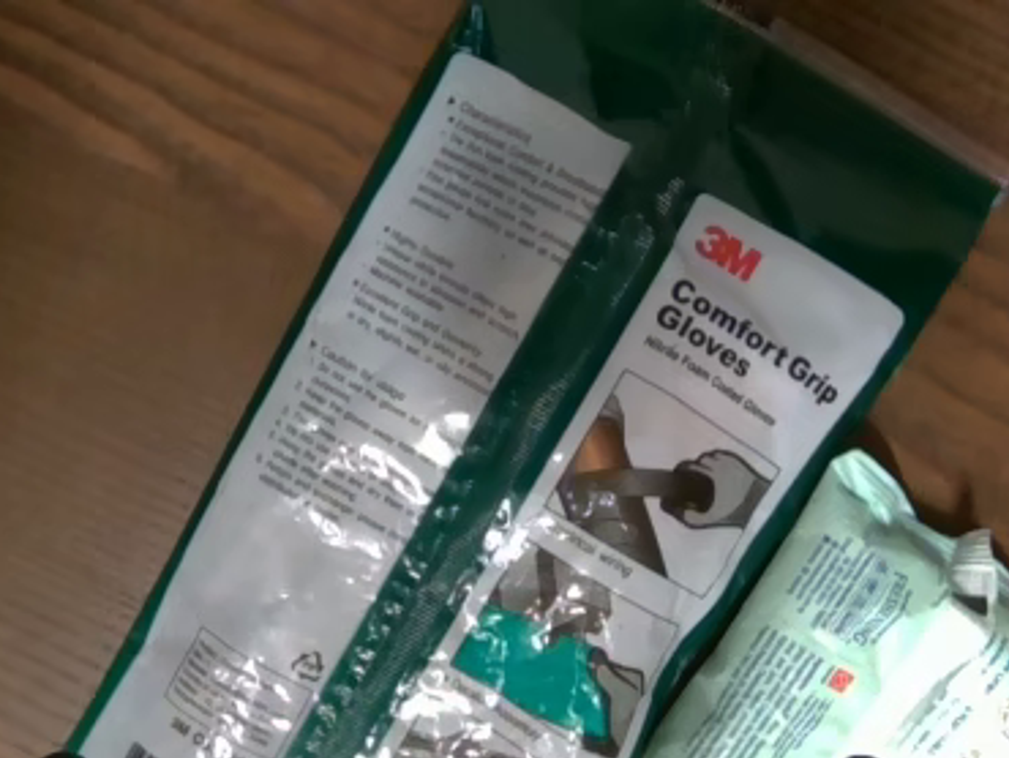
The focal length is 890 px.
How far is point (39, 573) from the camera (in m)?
0.244
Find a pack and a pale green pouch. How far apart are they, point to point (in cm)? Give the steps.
Pack: pixel (647, 254), depth ≈ 21.1 cm
Pale green pouch: pixel (890, 658), depth ≈ 21.3 cm
Gap in the image plane ≈ 11.3 cm
Depth gap = 21.3 - 21.1 = 0.2 cm
Distance = √(gap in the image plane² + depth gap²) = √(11.3² + 0.2²) = 11.3 cm
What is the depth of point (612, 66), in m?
0.214
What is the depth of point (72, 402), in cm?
23.7
